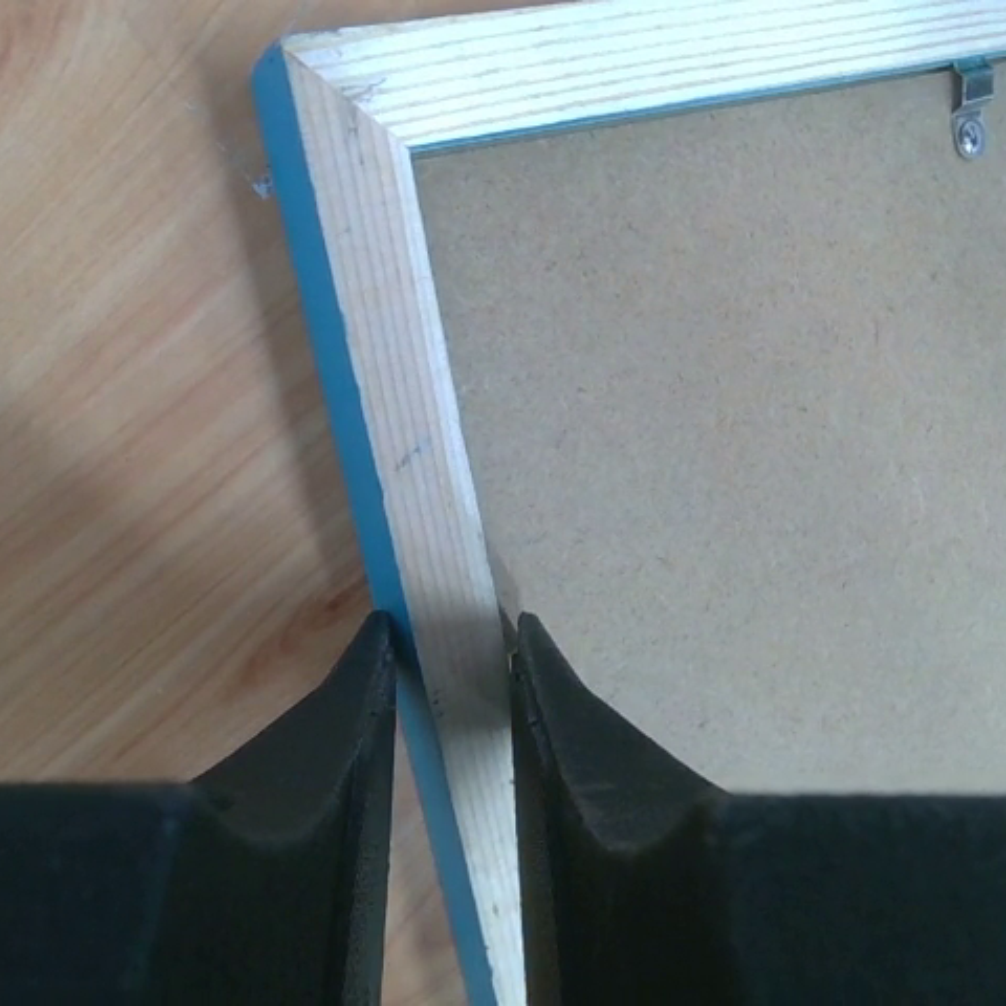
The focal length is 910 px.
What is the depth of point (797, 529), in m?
0.173
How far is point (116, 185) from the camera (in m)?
0.123
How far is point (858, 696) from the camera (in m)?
0.186
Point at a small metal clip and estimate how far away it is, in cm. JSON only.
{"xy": [969, 72], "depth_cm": 16.6}
